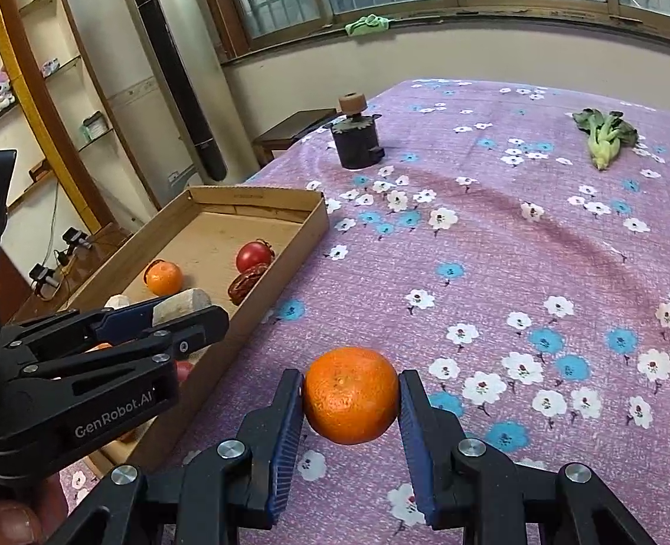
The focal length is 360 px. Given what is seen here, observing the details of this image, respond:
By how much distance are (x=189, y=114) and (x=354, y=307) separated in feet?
6.040

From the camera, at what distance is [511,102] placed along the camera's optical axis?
1.685 ft

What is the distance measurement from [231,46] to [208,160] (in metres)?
0.704

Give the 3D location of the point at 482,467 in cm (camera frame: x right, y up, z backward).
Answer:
(3.1, -4.1, -6.5)

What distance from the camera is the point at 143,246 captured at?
0.384 m

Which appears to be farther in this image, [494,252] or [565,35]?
[565,35]

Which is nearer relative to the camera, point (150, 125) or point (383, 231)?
point (383, 231)

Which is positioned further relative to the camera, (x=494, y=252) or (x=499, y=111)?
(x=499, y=111)

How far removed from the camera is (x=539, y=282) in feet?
0.771

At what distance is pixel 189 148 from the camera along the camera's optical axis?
73.82 inches

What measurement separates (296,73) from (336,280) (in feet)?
5.566

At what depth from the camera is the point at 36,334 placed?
0.135m

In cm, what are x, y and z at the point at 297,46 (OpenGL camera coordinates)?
(-19.0, 110.3, -152.8)

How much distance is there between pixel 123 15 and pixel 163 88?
0.546 meters

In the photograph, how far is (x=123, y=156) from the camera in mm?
1716

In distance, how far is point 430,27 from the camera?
44.15 inches

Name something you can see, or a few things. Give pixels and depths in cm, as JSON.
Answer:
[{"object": "orange", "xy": [350, 395], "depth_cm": 10.4}]

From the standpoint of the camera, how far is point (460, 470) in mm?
68
